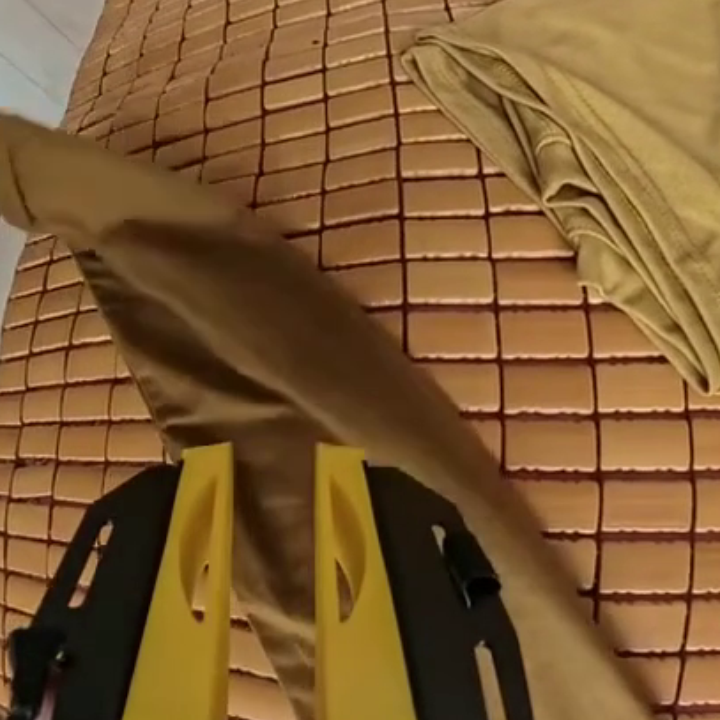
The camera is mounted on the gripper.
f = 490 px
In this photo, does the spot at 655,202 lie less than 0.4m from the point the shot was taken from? yep
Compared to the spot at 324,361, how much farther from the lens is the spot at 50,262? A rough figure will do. 0.09m
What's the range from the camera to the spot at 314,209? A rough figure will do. 0.26m
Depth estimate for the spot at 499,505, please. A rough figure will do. 0.19m
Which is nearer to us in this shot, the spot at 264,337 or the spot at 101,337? the spot at 264,337
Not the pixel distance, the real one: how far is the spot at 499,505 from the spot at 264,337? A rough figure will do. 0.13m
